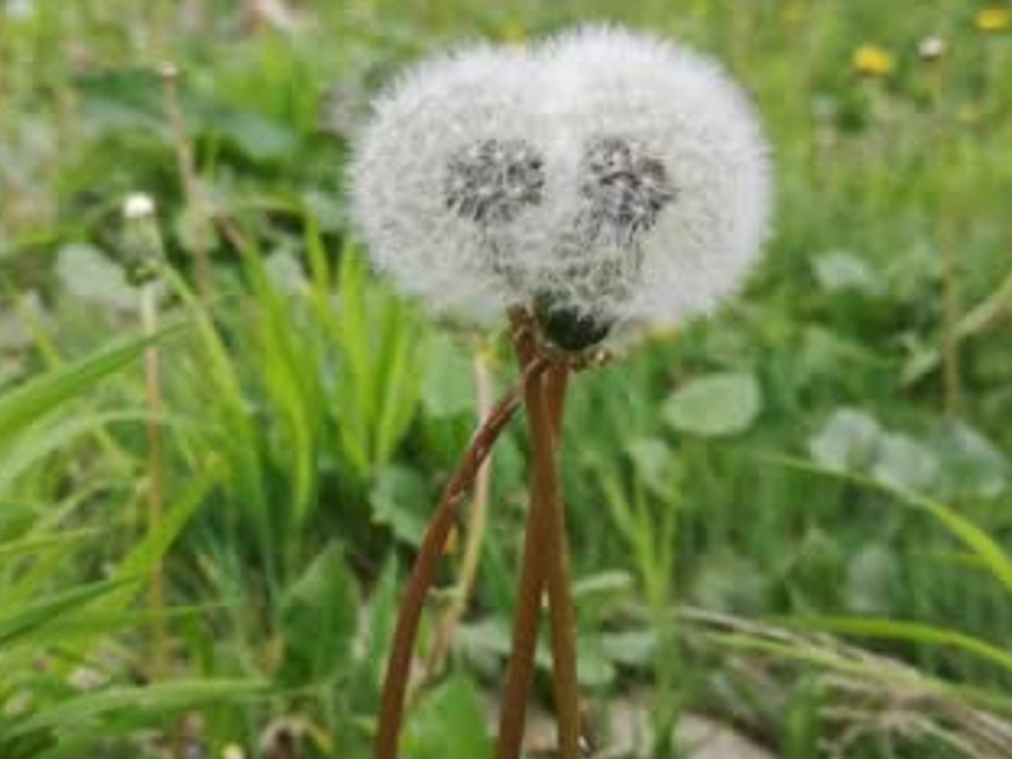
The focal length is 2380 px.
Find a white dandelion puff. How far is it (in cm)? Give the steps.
Pixel: (647, 183)
Edge pixels: (640, 34), (656, 322)
Span in pixels = √((656 − 640)² + (322 − 34)²) = 288 px
Actual span ≈ 3.8 cm
Distance from the camera = focal length × actual span / span in pixels = 2380 × 3.8 / 288 = 31.4 cm
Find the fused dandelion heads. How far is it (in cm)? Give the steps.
Pixel: (566, 186)
Edge pixels: (351, 183), (767, 186)
Span in pixels = √((767 − 351)² + (186 − 183)²) = 416 px
Actual span ≈ 5.5 cm
Distance from the camera = focal length × actual span / span in pixels = 2380 × 5.5 / 416 = 31.5 cm
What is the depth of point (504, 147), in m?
0.313
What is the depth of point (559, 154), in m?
0.311
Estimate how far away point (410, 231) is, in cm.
32.6
